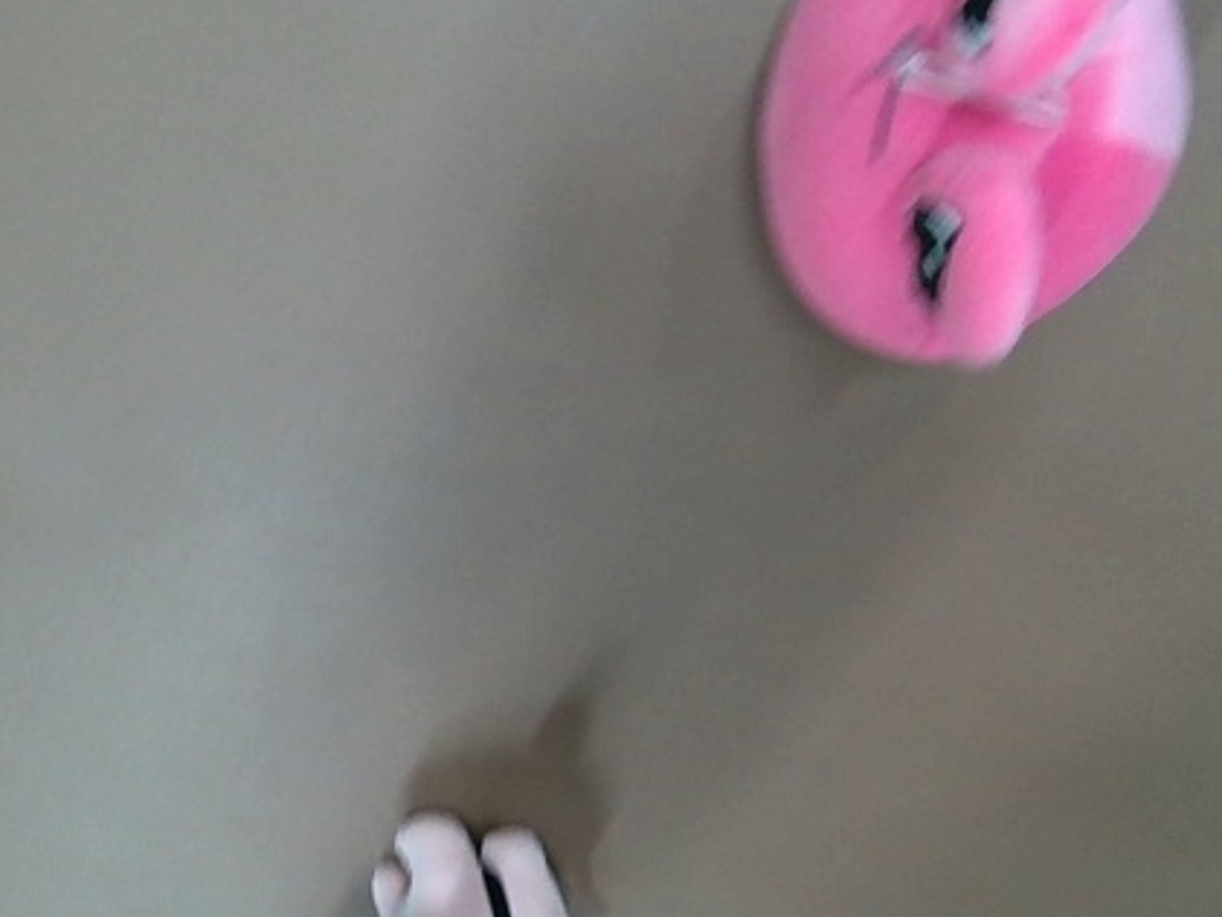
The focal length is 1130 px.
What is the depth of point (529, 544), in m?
0.59
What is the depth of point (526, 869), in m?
0.67
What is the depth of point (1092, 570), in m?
0.61
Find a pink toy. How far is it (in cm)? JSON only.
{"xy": [979, 73], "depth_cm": 32.6}
